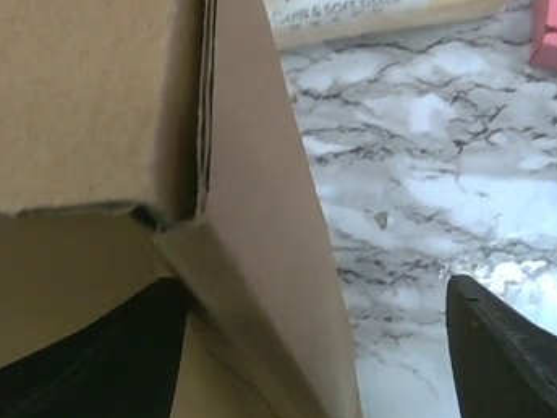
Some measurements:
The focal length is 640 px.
What depth does the camera see the point at (250,272) at?
[A] 22.2 centimetres [B] 42.0 centimetres [C] 11.7 centimetres

[C]

how far away is the point at (175,55) from the camera in this shot
[A] 10.5 centimetres [B] 4.8 centimetres

[A]

Quick one: depth of the point at (397,123)?
[A] 54.8 centimetres [B] 25.0 centimetres

[B]

Depth check: which is nearer the camera, the point at (83,93) or the point at (161,289)?
[A] the point at (83,93) [B] the point at (161,289)

[A]

Tell me the distance from the viewpoint to the point at (514,358).
[A] 9.1 centimetres [B] 2.7 centimetres [C] 6.0 centimetres [D] 4.0 centimetres

[A]

